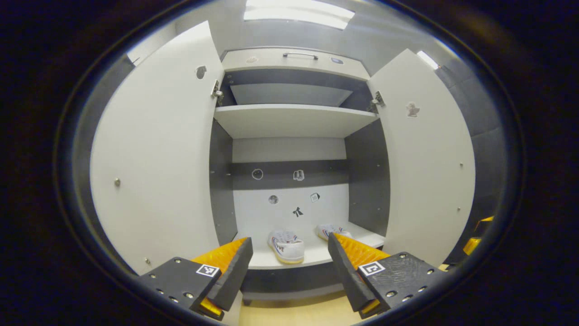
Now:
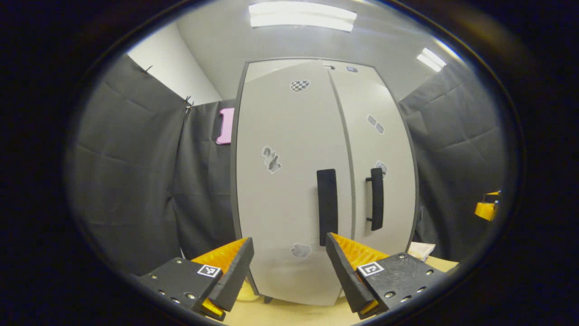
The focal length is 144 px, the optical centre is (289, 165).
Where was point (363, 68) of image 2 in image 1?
[349, 61]
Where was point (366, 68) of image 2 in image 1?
[352, 61]
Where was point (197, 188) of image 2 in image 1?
hidden
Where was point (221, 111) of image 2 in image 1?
hidden
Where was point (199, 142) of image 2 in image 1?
hidden
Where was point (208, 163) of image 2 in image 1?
hidden
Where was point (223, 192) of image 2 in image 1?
hidden
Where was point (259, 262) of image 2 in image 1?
hidden
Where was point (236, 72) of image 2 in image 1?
hidden
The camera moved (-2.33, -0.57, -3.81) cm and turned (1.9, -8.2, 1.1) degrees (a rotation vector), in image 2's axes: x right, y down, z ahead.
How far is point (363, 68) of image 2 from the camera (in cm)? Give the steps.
In image 1: (349, 61)
Lens distortion: too large to triangulate
Depth by eye ≈ 39.3 cm
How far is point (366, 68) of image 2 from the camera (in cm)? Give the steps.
In image 1: (352, 61)
Lens distortion: too large to triangulate
Depth by eye ≈ 39.6 cm
